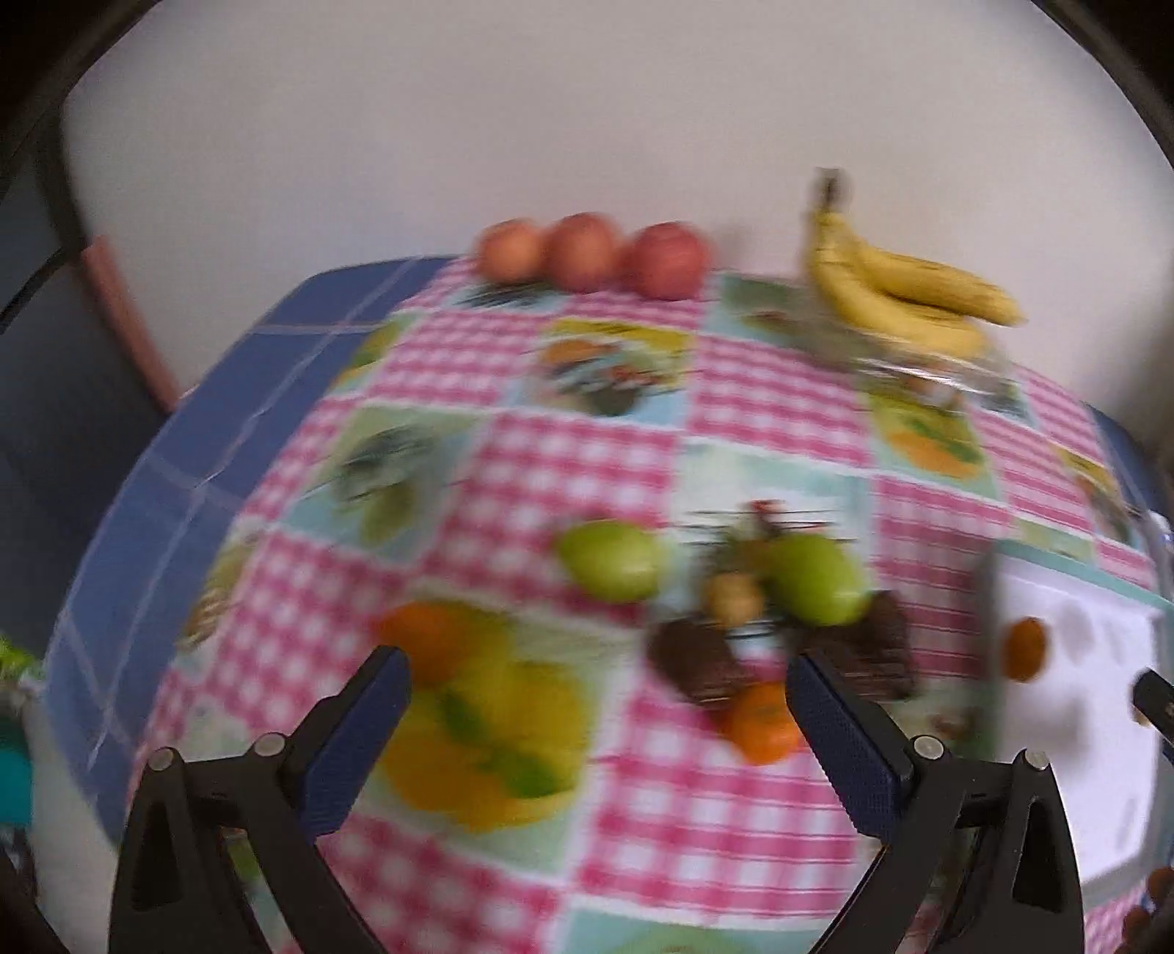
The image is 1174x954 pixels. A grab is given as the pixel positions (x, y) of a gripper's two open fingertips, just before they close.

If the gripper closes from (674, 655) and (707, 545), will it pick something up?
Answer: No

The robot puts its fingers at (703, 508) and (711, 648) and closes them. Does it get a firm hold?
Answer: No

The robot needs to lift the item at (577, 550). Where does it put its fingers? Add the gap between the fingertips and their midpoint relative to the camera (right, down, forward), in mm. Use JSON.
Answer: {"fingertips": [[539, 563], [682, 580]], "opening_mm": 69, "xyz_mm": [7, 27, 214]}

